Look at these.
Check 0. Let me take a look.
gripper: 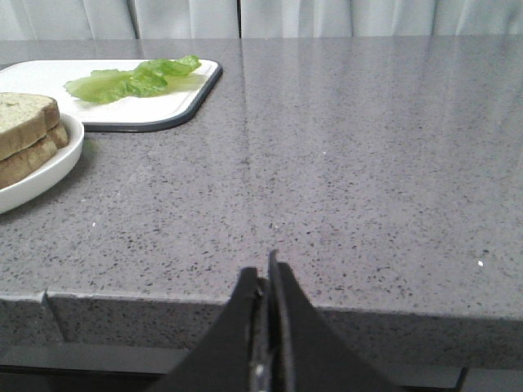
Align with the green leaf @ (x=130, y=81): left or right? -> left
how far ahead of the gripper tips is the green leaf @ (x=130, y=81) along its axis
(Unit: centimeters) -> 36.7 centimetres
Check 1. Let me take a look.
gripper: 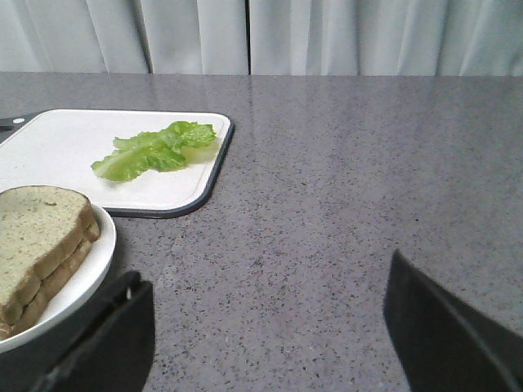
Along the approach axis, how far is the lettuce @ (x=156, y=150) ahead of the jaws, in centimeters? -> 37.6 centimetres
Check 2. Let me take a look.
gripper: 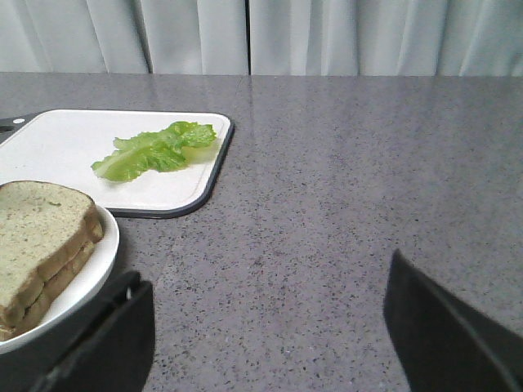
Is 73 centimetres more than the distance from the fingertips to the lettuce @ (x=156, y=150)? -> yes
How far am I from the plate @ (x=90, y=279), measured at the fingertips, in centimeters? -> 27.2 centimetres
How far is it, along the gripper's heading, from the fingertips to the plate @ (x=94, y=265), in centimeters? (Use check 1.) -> 21.1 centimetres
